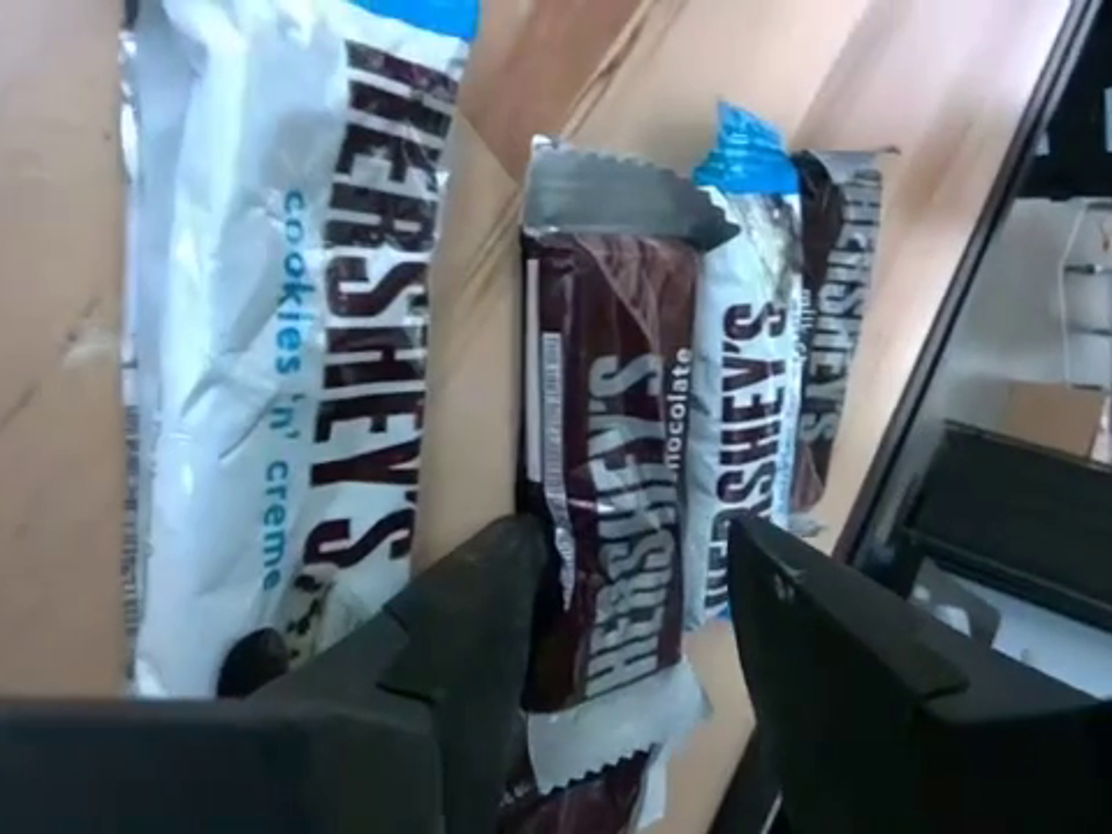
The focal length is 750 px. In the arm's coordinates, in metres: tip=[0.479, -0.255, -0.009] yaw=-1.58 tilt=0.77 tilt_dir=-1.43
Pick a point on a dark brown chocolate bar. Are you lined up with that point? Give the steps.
Dark brown chocolate bar: at (608, 489)
Where the gripper would land, going straight down: (607, 543)
Error right in the picture ≈ 0.001 m
Error up in the picture ≈ 0.008 m
Picture right, in the arm's axes = (cos(yaw), sin(yaw)) = (cos(-1.58), sin(-1.58)) = (-0.009, -1.000)
Picture up, in the arm's axes = (-sin(yaw), cos(yaw)) = (1.000, -0.009)
Move = error right × picture right + error up × picture up = 0.001 × (-0.009, -1.000) + 0.008 × (1.000, -0.009) = (0.008, -0.001) m
Goal = tip + move = (0.479, -0.255) + (0.008, -0.001) = (0.487, -0.256) m
Length of the move = √(0.008² + (-0.001)²) = 0.008 m
Lined up (within 0.02 m)? 0.008 < 0.02, so yes
